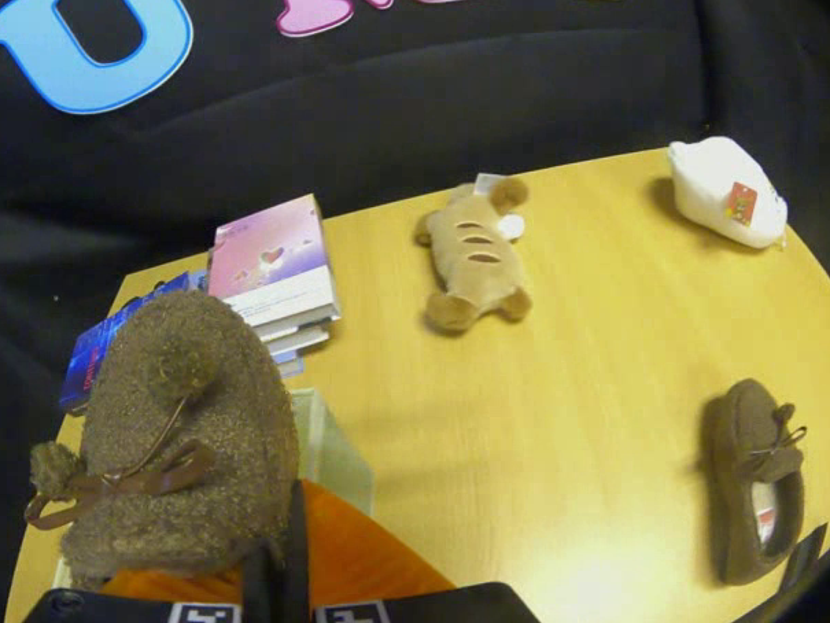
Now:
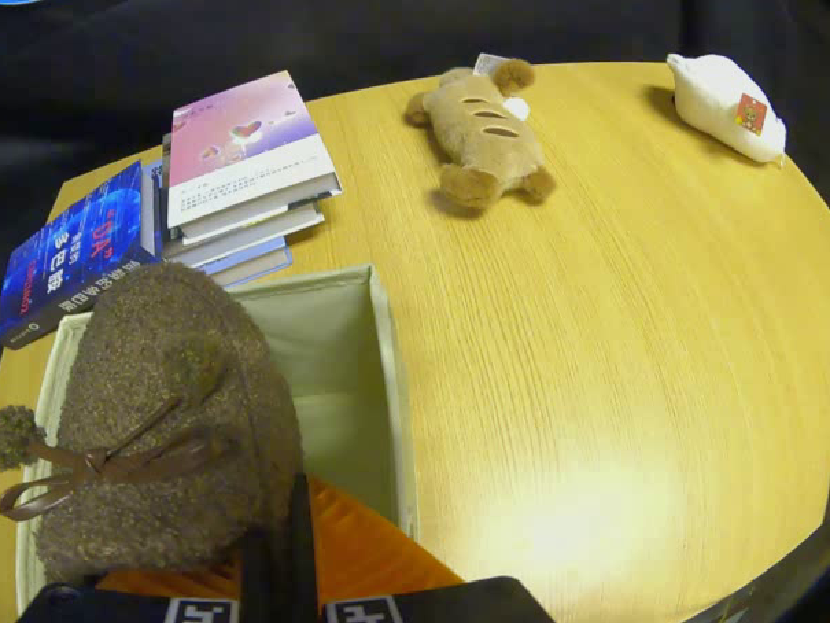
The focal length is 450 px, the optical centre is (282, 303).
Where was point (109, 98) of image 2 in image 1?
[164, 204]
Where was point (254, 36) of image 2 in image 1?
[283, 155]
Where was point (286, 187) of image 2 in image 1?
[294, 313]
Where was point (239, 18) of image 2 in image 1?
[273, 138]
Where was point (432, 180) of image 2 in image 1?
[424, 302]
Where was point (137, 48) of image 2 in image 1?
[187, 163]
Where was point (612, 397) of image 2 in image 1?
[551, 495]
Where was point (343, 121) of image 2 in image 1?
[362, 239]
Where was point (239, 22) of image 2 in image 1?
[273, 142]
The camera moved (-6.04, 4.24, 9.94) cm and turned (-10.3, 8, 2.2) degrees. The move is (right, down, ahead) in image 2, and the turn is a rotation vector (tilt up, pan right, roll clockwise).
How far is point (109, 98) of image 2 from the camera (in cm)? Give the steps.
In image 1: (164, 204)
Lens distortion: too large to triangulate
Depth ≈ 62.5 cm
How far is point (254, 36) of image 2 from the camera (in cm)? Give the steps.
In image 1: (283, 155)
Lens distortion: too large to triangulate
Depth ≈ 55.6 cm
